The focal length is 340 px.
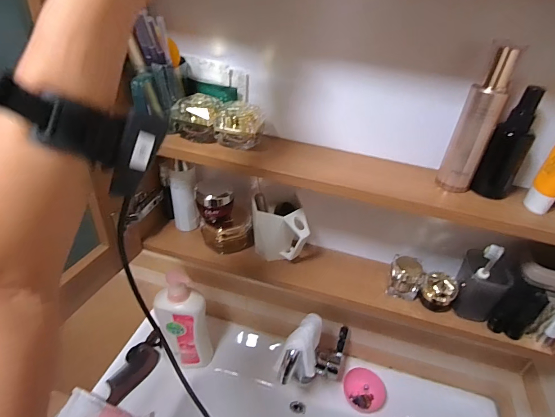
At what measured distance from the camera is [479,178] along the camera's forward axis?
42.6 centimetres

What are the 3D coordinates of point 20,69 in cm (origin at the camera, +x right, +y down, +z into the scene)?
(-15.9, -8.6, 21.9)

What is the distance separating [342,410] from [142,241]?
55.0 cm

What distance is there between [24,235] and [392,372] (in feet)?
2.566

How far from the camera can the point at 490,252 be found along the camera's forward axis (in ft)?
1.312

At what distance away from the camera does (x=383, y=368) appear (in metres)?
0.784

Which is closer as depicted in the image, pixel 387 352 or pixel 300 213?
pixel 300 213

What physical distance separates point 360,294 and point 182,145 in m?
0.356

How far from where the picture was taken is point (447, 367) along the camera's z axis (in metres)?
0.765

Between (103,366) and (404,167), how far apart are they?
0.724 metres

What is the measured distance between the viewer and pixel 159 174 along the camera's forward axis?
61.5 centimetres

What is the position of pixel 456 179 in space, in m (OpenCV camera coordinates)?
(0.227, -0.036, 0.419)

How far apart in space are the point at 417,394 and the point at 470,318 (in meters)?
0.333

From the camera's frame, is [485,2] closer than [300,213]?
Yes

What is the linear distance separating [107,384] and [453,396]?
736 mm

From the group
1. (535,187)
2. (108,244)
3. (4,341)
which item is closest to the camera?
(4,341)

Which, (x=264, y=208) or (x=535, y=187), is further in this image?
(x=264, y=208)

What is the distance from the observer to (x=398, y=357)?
790mm

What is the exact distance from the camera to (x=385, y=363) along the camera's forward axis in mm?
791

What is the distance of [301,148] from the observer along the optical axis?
0.514 meters

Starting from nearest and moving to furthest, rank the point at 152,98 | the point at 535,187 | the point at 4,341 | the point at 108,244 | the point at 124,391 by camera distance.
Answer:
1. the point at 4,341
2. the point at 535,187
3. the point at 152,98
4. the point at 108,244
5. the point at 124,391

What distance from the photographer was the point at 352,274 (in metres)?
0.577

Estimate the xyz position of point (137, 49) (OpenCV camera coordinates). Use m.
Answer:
(-0.182, -0.207, 0.452)
